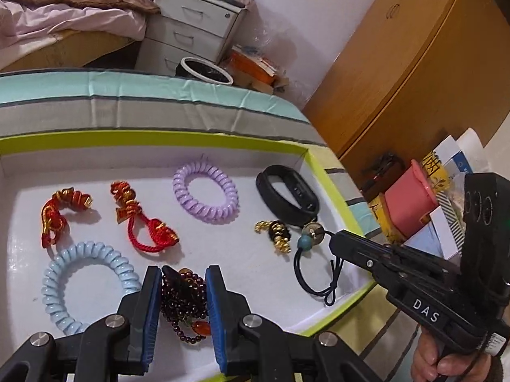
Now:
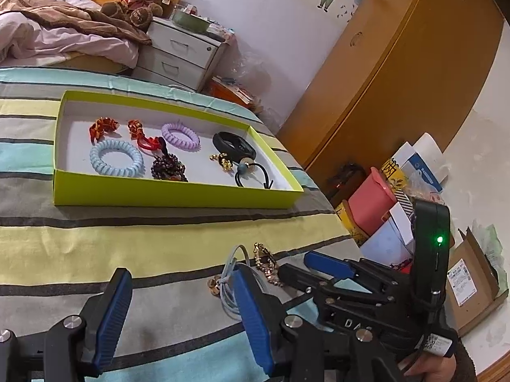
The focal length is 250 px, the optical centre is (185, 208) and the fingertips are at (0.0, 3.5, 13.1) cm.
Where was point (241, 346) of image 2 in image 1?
out of view
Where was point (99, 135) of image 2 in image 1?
[58, 230]
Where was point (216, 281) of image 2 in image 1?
out of view
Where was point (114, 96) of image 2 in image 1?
[85, 130]
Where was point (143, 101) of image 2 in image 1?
[137, 134]
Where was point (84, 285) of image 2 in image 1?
out of view
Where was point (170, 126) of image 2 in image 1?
[188, 169]
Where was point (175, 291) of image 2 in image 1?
out of view
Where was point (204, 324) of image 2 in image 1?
out of view
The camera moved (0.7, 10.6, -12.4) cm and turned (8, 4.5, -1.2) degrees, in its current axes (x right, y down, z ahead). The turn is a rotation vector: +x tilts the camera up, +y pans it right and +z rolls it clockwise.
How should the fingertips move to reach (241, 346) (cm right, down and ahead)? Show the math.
Same point in image 1: out of view, so can't triangulate
Estimated depth ≈ 15.7 cm
Right of the camera ≈ 4.1 cm
Down from the camera ≈ 9.9 cm
From the fingertips = (right, down, depth) - fingertips = (4.1, 9.9, 15.7) - (0.0, 3.5, 13.1) = (4.1, 6.4, 2.6) cm
Between the fingers? no
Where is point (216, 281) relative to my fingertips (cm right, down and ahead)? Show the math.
Same point in image 1: out of view, so can't triangulate
Estimated depth ≈ 19.0 cm
Right of the camera ≈ 2.5 cm
Down from the camera ≈ 5.7 cm
From the fingertips = (right, down, depth) - fingertips = (2.5, 5.7, 19.0) - (0.0, 3.5, 13.1) = (2.5, 2.2, 5.9) cm
Between the fingers? no
